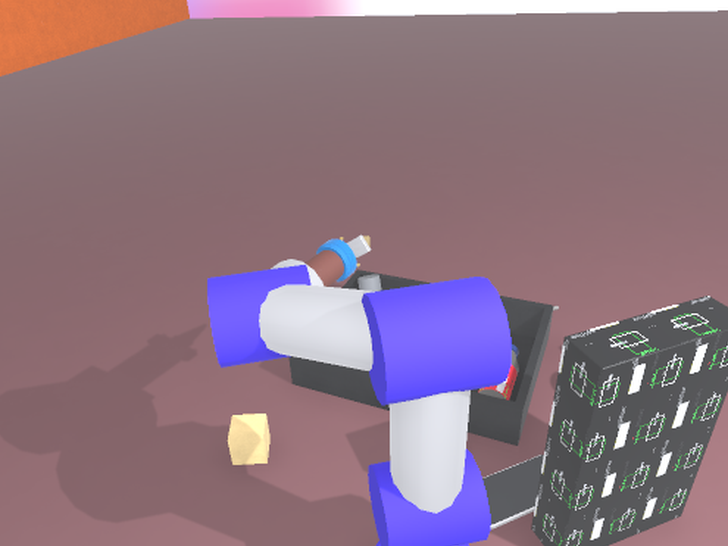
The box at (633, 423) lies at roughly 66 centimetres from the camera.
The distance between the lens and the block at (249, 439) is 89 centimetres.
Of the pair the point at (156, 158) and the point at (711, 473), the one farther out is the point at (156, 158).
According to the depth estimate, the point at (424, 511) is 61 centimetres from the camera.
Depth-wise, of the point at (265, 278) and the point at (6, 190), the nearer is the point at (265, 278).
